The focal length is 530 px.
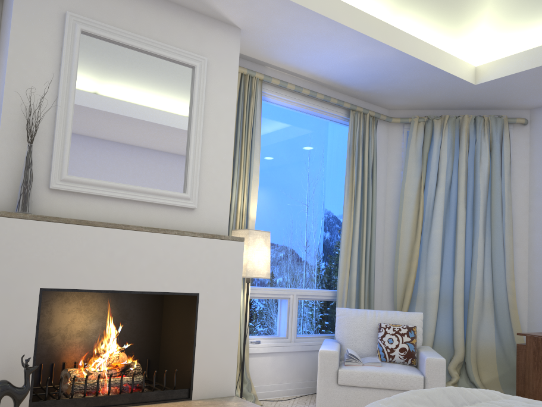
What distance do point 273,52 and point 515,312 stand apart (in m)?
2.92

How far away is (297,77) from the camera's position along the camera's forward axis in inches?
168

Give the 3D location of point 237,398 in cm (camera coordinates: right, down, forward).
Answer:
(-20, 115, 305)

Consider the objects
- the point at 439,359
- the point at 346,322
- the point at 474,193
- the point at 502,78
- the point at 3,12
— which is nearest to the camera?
the point at 3,12

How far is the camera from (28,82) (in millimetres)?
2700

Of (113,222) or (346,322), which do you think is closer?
(113,222)

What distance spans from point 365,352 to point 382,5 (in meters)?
2.40

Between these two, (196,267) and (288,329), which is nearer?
(196,267)

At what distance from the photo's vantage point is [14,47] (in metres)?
2.68

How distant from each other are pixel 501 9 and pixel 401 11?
30.7 inches

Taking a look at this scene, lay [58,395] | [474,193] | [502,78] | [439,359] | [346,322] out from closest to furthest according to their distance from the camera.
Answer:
1. [58,395]
2. [439,359]
3. [346,322]
4. [502,78]
5. [474,193]

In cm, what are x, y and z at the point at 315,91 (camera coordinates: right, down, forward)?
(36, -92, 438)

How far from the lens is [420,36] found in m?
3.97

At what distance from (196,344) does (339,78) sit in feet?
7.86

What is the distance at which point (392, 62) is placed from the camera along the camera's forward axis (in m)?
3.88

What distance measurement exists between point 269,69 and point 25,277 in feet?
7.92

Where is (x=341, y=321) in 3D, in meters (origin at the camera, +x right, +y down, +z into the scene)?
(0.51, 0.86, 3.82)

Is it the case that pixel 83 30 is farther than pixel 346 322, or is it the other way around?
pixel 346 322

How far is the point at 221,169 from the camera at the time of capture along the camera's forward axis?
10.9ft

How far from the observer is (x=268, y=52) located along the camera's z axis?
12.6 ft

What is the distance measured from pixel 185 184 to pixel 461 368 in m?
2.85

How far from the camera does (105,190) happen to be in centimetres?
285

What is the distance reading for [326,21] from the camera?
3.34 meters
